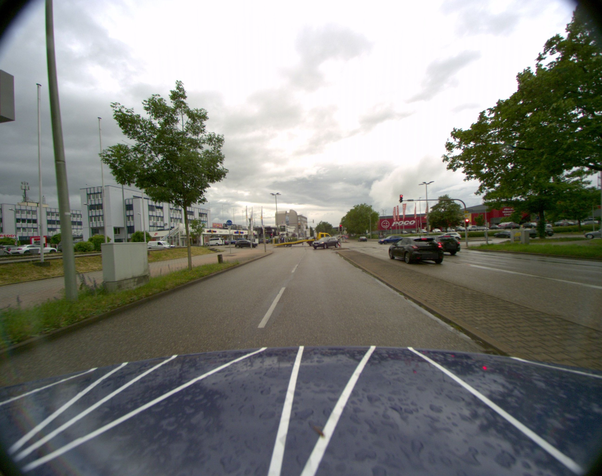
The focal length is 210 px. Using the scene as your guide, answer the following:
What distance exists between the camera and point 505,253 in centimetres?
1601

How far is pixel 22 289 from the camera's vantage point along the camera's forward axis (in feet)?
24.6

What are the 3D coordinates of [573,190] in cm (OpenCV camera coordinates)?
(2935, -532, 2284)

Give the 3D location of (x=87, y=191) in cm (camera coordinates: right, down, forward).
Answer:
(-5783, -1302, 5684)

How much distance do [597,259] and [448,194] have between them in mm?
40630

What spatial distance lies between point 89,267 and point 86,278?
2368mm

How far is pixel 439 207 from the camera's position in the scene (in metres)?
45.8

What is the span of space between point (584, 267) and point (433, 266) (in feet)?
19.9

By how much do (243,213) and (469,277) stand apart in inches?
2975

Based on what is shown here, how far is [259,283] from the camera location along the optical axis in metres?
8.00

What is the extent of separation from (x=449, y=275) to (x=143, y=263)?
11.0m

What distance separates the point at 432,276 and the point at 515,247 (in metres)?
14.4

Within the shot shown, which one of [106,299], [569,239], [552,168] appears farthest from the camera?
[569,239]

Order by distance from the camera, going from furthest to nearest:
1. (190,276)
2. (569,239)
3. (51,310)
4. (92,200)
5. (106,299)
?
(92,200)
(569,239)
(190,276)
(106,299)
(51,310)

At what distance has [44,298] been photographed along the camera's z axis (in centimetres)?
636

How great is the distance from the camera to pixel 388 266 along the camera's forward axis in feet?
34.3

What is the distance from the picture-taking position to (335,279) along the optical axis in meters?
8.40

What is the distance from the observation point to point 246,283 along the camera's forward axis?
798cm

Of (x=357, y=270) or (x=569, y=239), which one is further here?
(x=569, y=239)

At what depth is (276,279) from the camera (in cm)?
876

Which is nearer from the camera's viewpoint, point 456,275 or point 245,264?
point 456,275

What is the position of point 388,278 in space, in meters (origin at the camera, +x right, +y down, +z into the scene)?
(3.31, 1.45, 8.08)

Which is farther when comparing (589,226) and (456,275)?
(589,226)
